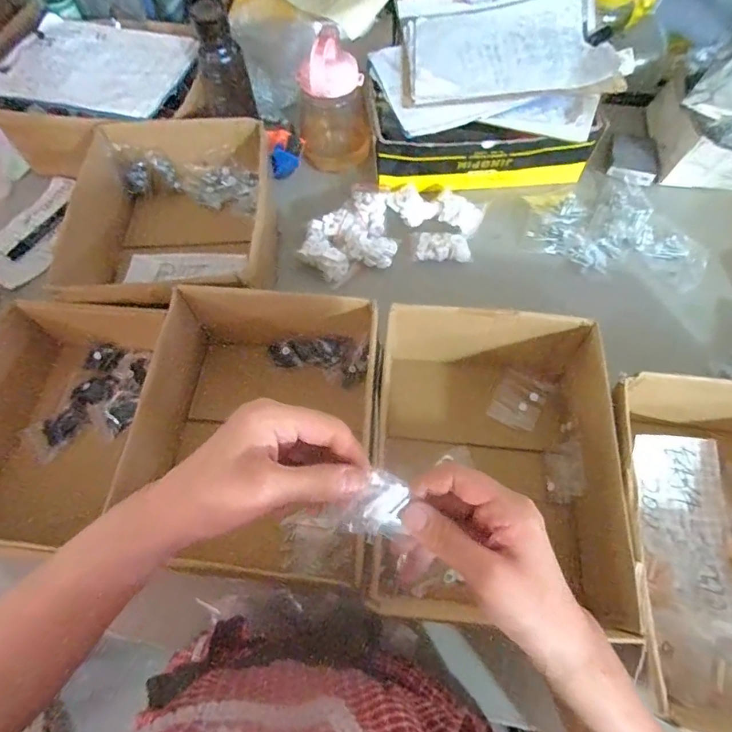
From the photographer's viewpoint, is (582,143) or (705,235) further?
(705,235)

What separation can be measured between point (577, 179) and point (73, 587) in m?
0.840

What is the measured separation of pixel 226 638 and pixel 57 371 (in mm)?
430

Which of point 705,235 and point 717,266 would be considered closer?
point 717,266

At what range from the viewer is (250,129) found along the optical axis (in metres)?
0.673

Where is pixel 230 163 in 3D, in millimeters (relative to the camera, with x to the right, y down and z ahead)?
(-219, -326, 727)

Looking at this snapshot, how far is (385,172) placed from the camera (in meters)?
0.741

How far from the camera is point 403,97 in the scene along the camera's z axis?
698 millimetres

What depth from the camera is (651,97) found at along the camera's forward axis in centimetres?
81.6

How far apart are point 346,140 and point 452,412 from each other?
516mm

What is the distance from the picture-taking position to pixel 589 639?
0.269 metres

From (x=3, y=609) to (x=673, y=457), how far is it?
2.078 ft

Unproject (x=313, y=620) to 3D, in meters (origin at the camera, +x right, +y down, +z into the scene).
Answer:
(-0.051, 0.248, 0.440)

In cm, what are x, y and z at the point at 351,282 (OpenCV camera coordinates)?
(-2.1, -12.6, 68.0)

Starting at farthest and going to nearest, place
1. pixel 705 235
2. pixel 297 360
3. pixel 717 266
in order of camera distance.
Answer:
pixel 705 235 > pixel 717 266 > pixel 297 360

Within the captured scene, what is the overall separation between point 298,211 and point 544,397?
1.672 feet

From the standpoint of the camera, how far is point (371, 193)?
72.6 cm

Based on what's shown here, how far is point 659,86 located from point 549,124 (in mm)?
308

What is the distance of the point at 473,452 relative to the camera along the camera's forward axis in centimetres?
55.1

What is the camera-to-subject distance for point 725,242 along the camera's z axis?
74.4 centimetres

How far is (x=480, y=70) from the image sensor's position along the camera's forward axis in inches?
27.18

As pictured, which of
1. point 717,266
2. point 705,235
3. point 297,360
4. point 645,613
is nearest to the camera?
point 645,613

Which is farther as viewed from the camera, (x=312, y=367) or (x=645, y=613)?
(x=312, y=367)
